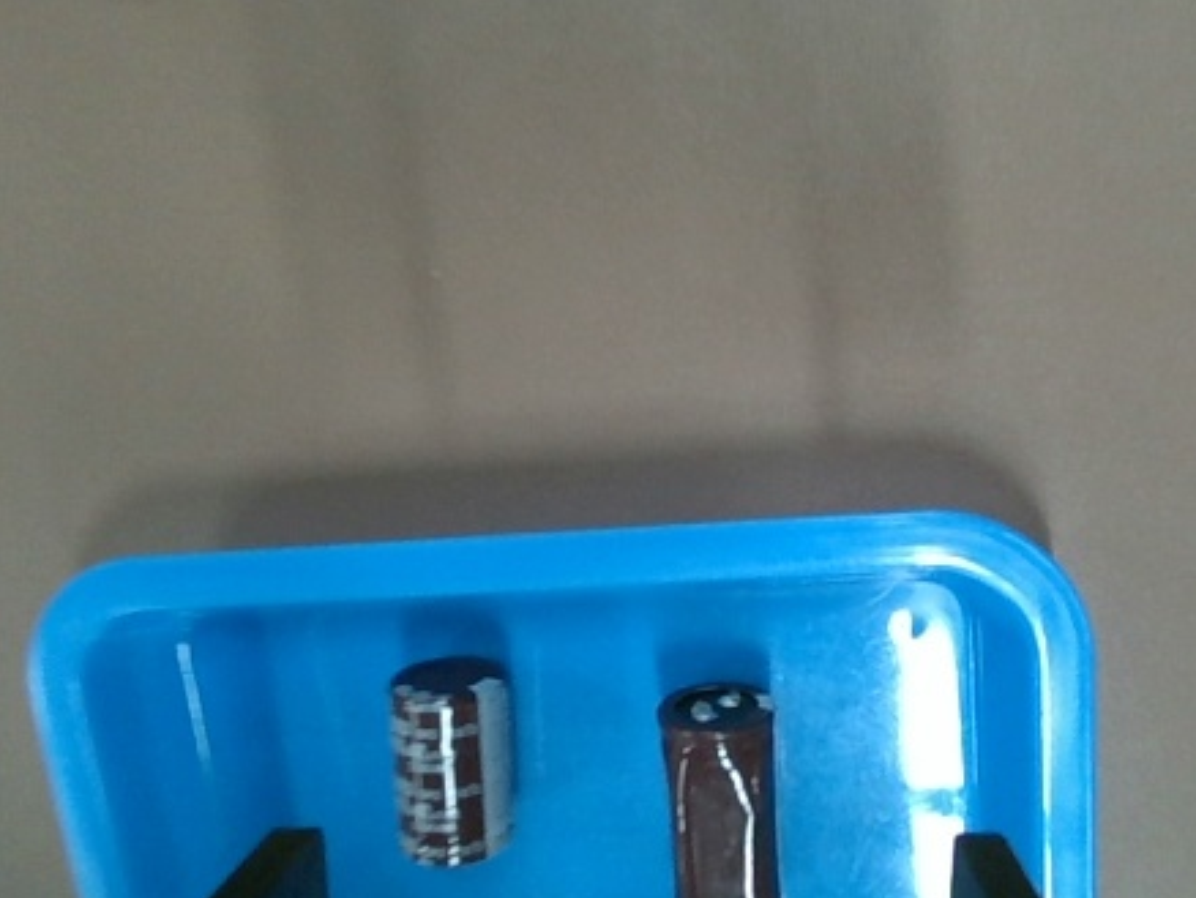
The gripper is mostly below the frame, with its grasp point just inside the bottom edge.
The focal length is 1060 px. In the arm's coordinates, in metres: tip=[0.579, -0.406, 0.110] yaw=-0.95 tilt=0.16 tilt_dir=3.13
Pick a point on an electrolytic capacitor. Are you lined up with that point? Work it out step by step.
Electrolytic capacitor: at (451, 702)
Spot straight below the gripper: (707, 632)
Offset right in the image ≈ -0.061 m
Offset up in the image ≈ -0.009 m
Image right, in the arm's axes = (cos(yaw), sin(yaw)) = (cos(-0.95), sin(-0.95)) = (0.582, -0.813)
Image up, in the arm's axes = (-sin(yaw), cos(yaw)) = (0.813, 0.582)
Move = offset right · image right + offset up · image up = -0.061 · (0.582, -0.813) + (-0.009) · (0.813, 0.582) = (-0.043, 0.044) m
New position = tip + move = (0.579, -0.406) + (-0.043, 0.044) = (0.536, -0.362) m
Distance to move = √((-0.043)² + 0.044²) = 0.062 m
Lined up (within 0.02 m)? 0.062 ≥ 0.02, so no
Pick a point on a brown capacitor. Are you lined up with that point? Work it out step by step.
Brown capacitor: at (716, 730)
Spot straight below the gripper: (707, 632)
Offset right in the image ≈ 0.005 m
Offset up in the image ≈ -0.013 m
Image right, in the arm's axes = (cos(yaw), sin(yaw)) = (cos(-0.95), sin(-0.95)) = (0.582, -0.813)
Image up, in the arm's axes = (-sin(yaw), cos(yaw)) = (0.813, 0.582)
Move = offset right · image right + offset up · image up = 0.005 · (0.582, -0.813) + (-0.013) · (0.813, 0.582) = (-0.008, -0.012) m
New position = tip + move = (0.579, -0.406) + (-0.008, -0.012) = (0.571, -0.418) m
Distance to move = √((-0.008)² + (-0.012)²) = 0.014 m
Lined up (within 0.02 m)? 0.014 < 0.02, so yes
